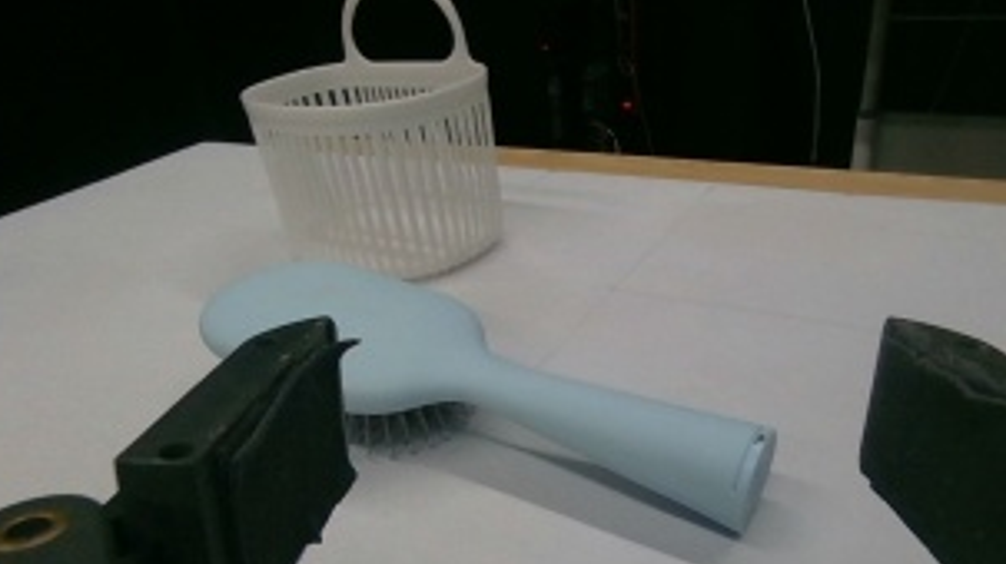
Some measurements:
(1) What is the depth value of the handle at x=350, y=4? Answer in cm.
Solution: 40.1
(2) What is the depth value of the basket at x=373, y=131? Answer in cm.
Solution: 32.2
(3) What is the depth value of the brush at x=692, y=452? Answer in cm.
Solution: 20.0
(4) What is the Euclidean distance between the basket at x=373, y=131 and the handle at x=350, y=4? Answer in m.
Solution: 0.127
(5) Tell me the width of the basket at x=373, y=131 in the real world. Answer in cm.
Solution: 11.6
